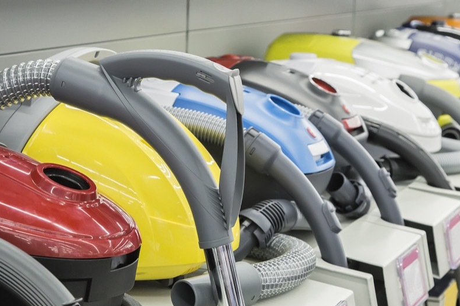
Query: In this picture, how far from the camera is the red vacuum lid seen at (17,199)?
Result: Around 1.39 m
